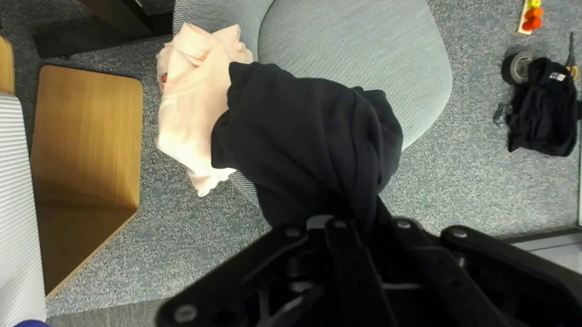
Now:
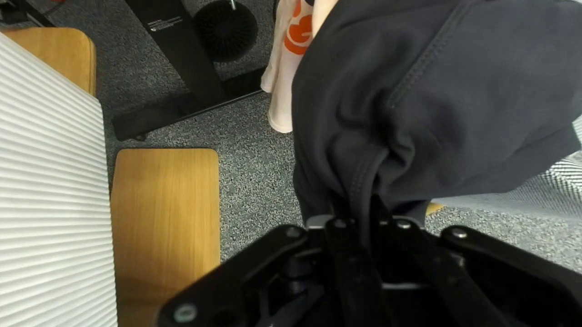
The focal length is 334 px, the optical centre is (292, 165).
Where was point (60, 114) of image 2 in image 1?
out of view
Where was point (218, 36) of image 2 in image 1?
out of view
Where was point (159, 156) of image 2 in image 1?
[84, 77]
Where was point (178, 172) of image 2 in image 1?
[102, 96]
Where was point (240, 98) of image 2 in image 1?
[170, 35]
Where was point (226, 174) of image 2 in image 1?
[149, 105]
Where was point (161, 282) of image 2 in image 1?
[85, 190]
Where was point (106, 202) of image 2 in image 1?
[28, 174]
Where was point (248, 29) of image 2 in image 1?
out of view
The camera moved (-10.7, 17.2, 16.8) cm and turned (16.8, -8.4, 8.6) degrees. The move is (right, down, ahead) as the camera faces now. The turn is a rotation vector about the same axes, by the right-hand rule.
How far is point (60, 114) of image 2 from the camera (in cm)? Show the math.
Same point in image 1: out of view, so can't triangulate
Depth ~ 27.2 cm
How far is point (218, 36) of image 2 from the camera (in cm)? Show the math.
Same point in image 1: out of view, so can't triangulate
Depth ~ 109.3 cm
